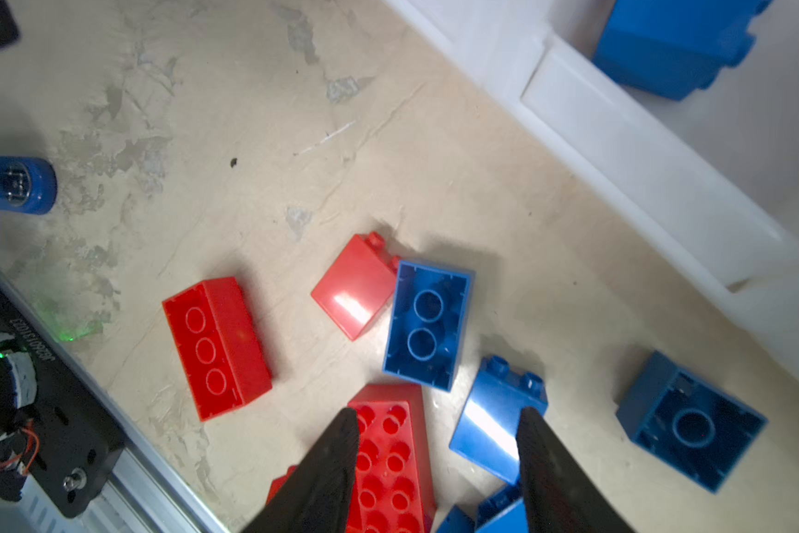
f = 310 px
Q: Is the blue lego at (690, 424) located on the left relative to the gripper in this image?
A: No.
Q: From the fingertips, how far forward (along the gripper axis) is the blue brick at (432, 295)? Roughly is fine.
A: 6cm.
